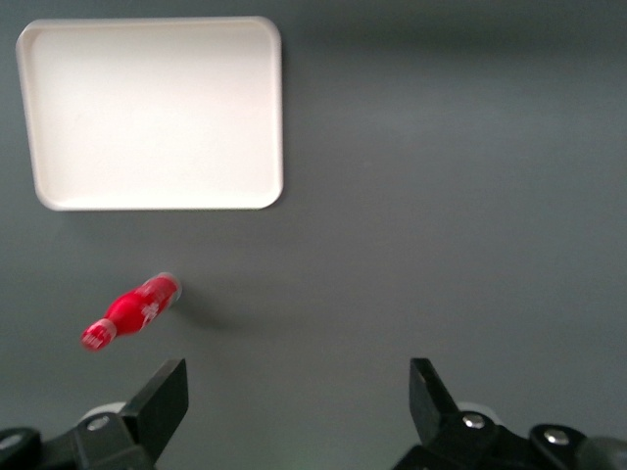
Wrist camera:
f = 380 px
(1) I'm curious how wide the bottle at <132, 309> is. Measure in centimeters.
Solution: Somewhere near 5.3 cm.
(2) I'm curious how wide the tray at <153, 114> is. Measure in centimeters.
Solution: Somewhere near 27.7 cm.
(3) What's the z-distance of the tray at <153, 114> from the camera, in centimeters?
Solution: Estimated at 56.5 cm.
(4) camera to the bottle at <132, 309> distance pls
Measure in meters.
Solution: It's roughly 0.493 m from the lens.
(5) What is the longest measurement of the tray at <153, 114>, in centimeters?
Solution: 39.0 cm, roughly.
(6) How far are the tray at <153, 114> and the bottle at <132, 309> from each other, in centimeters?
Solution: Estimated: 29.0 cm.
